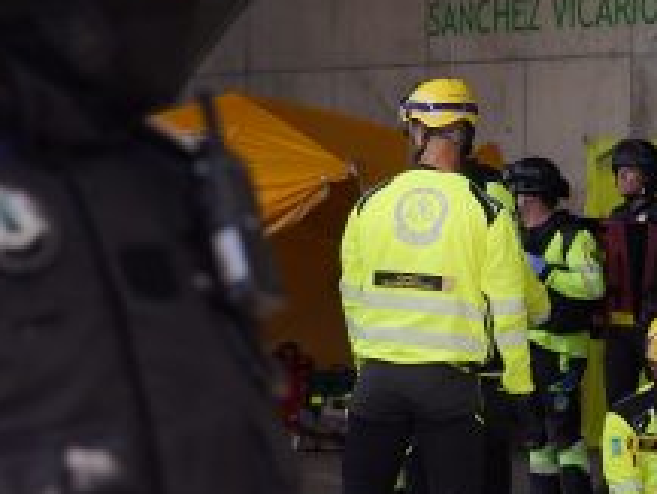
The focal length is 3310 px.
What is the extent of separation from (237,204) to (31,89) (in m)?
0.25

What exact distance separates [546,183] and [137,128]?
12341 mm

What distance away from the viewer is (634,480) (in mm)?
10906

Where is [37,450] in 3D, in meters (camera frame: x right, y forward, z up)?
(-0.25, 2.90, -0.18)

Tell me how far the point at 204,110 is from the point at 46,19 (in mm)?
320

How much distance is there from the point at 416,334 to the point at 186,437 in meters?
7.38

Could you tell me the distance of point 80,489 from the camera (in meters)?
2.91

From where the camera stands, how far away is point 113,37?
3076 millimetres

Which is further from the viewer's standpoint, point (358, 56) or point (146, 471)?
point (358, 56)

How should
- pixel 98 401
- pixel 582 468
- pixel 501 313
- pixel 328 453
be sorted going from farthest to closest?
pixel 328 453 > pixel 582 468 > pixel 501 313 > pixel 98 401

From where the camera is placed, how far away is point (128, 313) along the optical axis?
2.98 m

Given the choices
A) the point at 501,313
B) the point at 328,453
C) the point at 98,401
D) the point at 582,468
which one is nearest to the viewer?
the point at 98,401

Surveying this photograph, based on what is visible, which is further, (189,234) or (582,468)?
(582,468)

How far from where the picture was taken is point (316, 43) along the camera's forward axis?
923 inches

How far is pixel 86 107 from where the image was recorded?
3082 mm

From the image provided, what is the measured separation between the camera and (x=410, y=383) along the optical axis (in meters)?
10.4

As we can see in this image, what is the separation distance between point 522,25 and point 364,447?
11.8 m

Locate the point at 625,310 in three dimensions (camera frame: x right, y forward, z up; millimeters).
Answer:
(1410, 15743, -302)

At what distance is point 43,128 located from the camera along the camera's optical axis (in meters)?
3.01

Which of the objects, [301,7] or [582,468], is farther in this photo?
[301,7]

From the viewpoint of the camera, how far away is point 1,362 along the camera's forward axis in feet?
9.54

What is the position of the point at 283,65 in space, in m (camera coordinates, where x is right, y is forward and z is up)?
(-0.32, 23.71, 1.30)

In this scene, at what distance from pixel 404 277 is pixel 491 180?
516 centimetres
